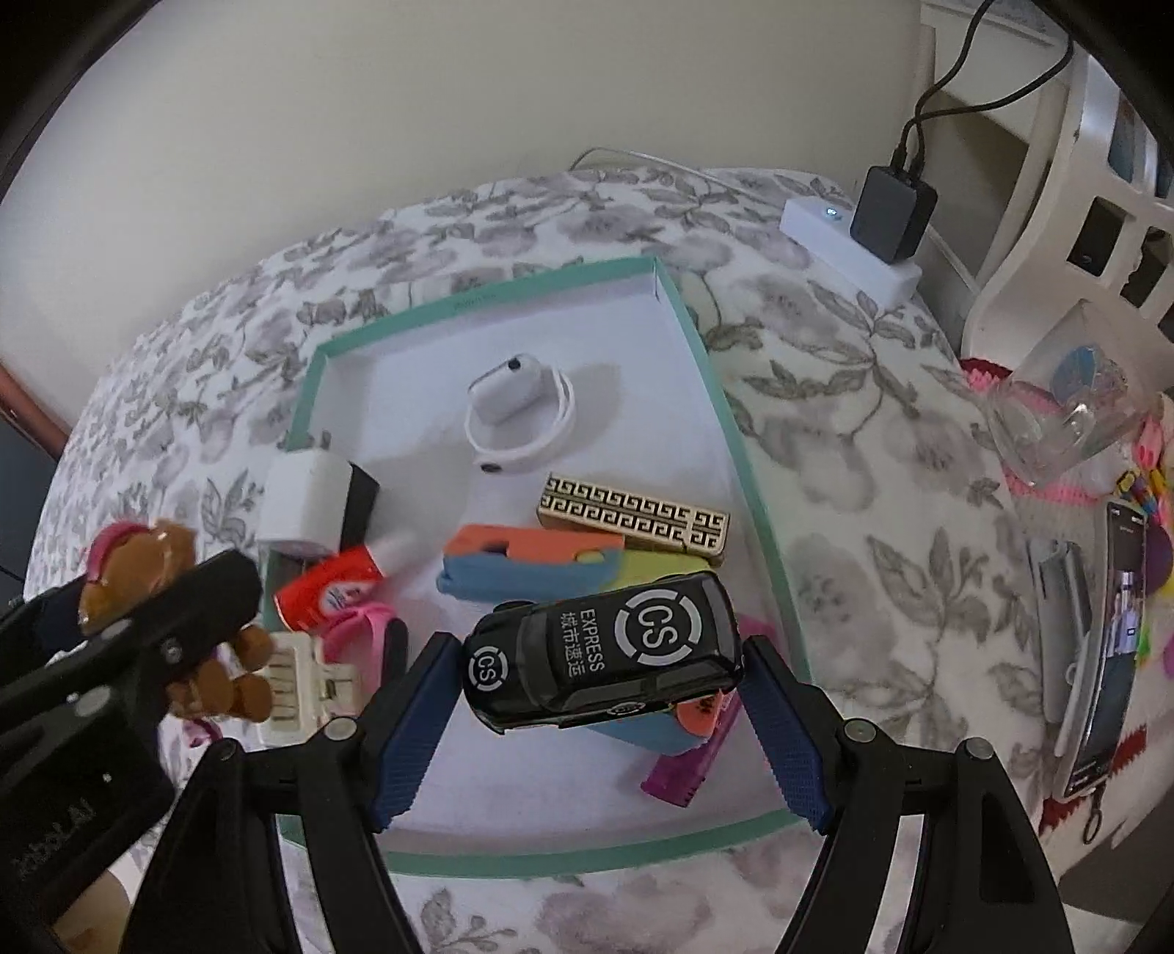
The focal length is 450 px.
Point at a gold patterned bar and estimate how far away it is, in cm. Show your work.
Location: (650, 521)
Edge pixels: (542, 498), (725, 540)
Apparent size = √((725 - 542)² + (540 - 498)²) = 188 px
True size ≈ 7.8 cm
Distance from the camera = focal length · true size / apparent size = 450 · 7.8 / 188 = 18.7 cm
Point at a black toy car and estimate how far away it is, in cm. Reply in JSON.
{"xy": [646, 647], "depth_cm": 9.3}
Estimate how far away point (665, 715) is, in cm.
14.3
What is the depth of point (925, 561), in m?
0.178
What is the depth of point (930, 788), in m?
0.053
